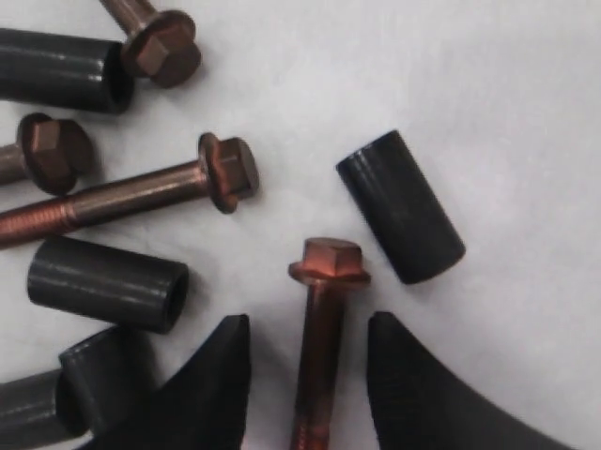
By my estimate, the surface at <84, 408> is 11 cm from the camera.
The straight-line distance between the copper-coloured bolt seen at <320, 346> and the surface at <416, 220> is 4 cm.
As the crow flies, the surface at <298, 213> to the surface at <333, 366> is 4 cm.
From the viewpoint of this photo, the copper-coloured bolt seen at <320, 346> is 11 cm away.
